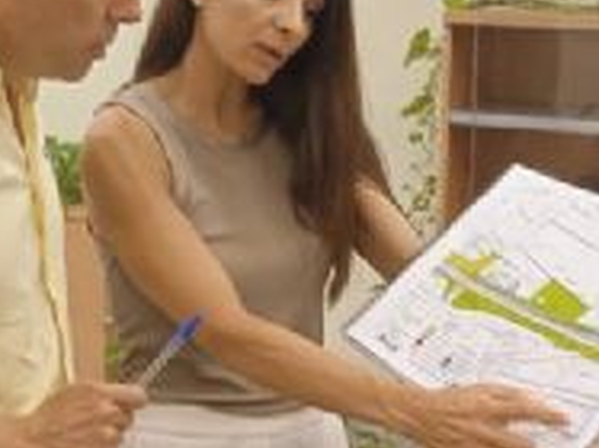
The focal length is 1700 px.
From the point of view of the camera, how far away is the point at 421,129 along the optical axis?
4.46m

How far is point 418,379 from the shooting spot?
1.86 meters

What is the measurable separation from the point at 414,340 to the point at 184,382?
0.31 meters

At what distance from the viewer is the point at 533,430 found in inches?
69.6

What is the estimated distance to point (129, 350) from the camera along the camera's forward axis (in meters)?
2.07

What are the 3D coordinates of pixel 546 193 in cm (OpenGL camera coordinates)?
(27, 3, -196)

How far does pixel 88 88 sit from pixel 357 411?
3.04 m

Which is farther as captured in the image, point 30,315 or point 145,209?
point 145,209

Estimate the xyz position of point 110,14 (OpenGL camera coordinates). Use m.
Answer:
(-0.17, 0.19, -1.52)

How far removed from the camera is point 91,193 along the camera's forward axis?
1993 millimetres

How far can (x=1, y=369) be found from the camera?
1501mm

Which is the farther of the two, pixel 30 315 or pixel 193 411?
pixel 193 411

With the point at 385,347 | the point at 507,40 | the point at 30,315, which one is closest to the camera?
the point at 30,315

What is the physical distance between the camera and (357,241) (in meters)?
2.15

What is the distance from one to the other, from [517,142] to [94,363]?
3.97 ft

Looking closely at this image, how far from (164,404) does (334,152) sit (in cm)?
37

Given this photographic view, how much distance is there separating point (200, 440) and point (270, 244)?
24 centimetres

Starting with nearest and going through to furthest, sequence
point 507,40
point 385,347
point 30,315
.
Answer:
point 30,315, point 385,347, point 507,40

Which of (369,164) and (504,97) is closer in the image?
(369,164)

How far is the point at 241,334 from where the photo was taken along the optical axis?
1.92m

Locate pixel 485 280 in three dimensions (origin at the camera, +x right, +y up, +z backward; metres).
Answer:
(0.20, -0.06, -1.87)

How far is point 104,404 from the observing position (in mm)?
1448

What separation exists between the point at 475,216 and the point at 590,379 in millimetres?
277
